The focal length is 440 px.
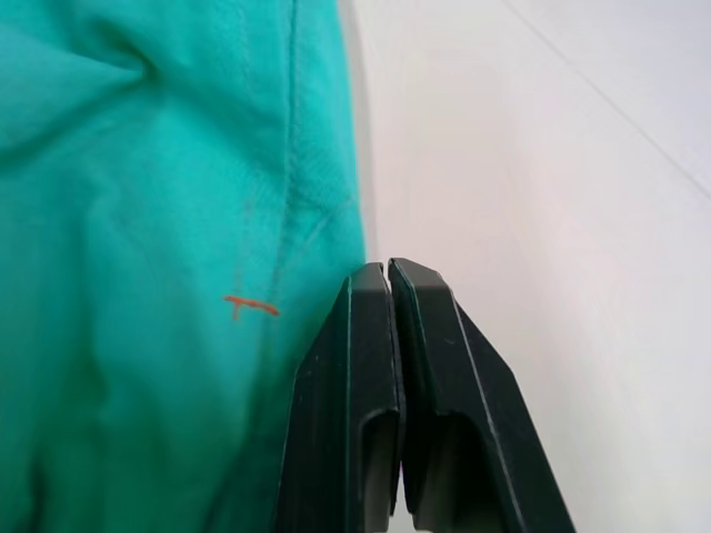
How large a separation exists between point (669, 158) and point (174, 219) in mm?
242

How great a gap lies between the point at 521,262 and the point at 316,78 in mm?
91

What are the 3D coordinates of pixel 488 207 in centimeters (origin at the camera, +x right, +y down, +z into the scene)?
(4.7, -2.0, 15.6)

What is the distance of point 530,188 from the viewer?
0.170 meters

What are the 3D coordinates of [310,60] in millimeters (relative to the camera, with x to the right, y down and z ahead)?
(-11, -49, 104)

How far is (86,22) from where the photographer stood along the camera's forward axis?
0.093 metres

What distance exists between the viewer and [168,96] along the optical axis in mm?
95

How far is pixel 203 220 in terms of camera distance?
0.297ft

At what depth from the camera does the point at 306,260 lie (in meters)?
0.095

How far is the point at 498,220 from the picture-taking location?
0.506ft

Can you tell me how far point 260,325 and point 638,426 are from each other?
122 millimetres

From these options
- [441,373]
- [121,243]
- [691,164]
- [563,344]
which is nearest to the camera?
[441,373]

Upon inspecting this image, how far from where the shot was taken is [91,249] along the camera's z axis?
0.083 metres

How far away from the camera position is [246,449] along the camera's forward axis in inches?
3.03

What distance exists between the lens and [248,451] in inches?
3.03

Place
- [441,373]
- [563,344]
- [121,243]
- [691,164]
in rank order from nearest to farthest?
[441,373]
[121,243]
[563,344]
[691,164]

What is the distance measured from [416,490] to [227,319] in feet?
0.151

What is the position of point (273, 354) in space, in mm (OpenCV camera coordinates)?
(-16, 18, 85)

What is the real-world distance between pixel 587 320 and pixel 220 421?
0.124 metres

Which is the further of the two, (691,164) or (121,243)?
(691,164)

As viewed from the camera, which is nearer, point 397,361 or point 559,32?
point 397,361

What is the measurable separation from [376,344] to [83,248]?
60 mm

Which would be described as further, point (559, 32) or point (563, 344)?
point (559, 32)
